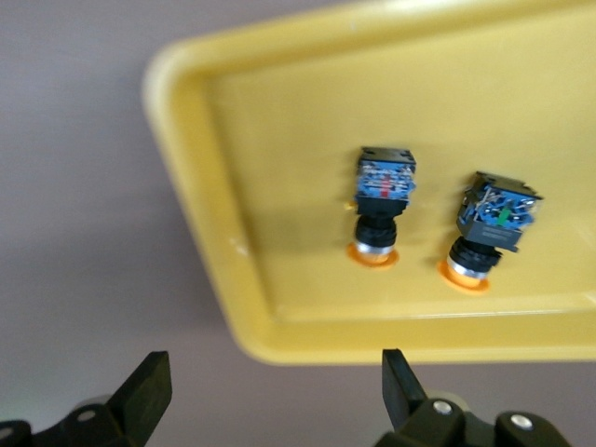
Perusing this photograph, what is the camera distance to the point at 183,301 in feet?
1.13

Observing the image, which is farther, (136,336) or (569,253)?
(136,336)

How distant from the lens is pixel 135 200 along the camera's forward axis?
0.962 ft

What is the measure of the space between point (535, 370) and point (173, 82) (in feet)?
1.24

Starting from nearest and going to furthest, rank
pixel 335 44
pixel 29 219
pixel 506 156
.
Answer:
pixel 335 44 < pixel 506 156 < pixel 29 219

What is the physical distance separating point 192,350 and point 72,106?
0.839ft

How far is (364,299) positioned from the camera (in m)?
0.32

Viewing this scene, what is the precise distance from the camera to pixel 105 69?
242 millimetres

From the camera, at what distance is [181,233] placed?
303 millimetres

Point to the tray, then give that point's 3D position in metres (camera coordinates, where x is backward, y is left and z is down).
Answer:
(278, 140), at (-0.254, 0.015, -0.060)

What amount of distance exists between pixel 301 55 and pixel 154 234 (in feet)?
0.63

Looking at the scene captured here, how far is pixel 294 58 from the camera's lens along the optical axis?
0.22 m

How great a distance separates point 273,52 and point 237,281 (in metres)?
0.18

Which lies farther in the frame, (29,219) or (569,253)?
(29,219)

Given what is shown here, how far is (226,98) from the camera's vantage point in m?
0.24

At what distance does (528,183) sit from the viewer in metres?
0.24

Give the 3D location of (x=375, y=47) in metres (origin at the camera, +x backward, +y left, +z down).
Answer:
(-0.213, -0.045, -0.106)

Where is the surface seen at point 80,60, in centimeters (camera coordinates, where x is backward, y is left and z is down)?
(-24.1, 14.9, -11.1)
